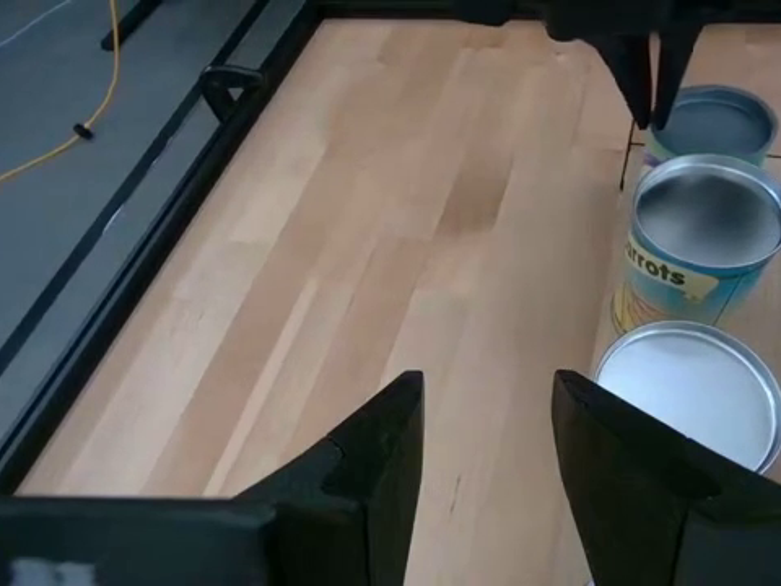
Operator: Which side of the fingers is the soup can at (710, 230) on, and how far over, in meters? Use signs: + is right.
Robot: +0.115
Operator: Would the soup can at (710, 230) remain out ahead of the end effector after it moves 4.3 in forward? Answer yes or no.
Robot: yes
